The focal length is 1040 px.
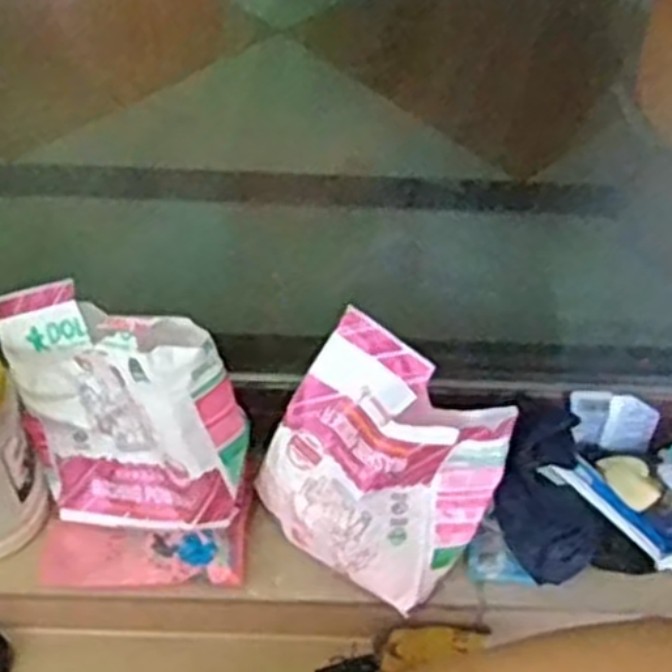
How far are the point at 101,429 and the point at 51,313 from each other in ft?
0.339

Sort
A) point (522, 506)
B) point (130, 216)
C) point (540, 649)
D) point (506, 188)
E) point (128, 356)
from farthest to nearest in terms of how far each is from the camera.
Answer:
1. point (506, 188)
2. point (130, 216)
3. point (522, 506)
4. point (128, 356)
5. point (540, 649)

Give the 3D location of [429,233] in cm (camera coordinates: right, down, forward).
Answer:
(8.0, -8.6, 90.2)

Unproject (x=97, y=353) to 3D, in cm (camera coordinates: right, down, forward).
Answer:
(-17.5, 1.4, 76.9)

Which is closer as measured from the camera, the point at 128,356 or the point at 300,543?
the point at 128,356

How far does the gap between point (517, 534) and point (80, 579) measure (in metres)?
0.355

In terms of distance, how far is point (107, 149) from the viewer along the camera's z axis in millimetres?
1201

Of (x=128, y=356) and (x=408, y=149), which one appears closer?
(x=128, y=356)

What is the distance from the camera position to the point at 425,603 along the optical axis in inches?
32.84

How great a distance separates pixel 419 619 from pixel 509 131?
1.962 feet

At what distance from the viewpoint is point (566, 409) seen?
2.795 ft

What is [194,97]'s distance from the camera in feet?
4.061

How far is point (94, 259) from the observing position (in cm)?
97.7

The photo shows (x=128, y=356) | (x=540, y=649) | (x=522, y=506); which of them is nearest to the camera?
(x=540, y=649)

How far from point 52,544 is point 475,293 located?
16.23 inches

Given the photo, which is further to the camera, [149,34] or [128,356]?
[149,34]

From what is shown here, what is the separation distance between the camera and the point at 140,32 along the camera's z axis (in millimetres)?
1289

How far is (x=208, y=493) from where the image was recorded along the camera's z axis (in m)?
0.799

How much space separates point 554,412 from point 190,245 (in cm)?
35.6

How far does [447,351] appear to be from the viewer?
894 millimetres

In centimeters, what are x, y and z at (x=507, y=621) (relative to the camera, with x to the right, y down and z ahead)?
(14.4, 23.8, 84.6)

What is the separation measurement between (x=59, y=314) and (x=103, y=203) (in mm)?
310

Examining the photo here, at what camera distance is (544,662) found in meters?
0.330
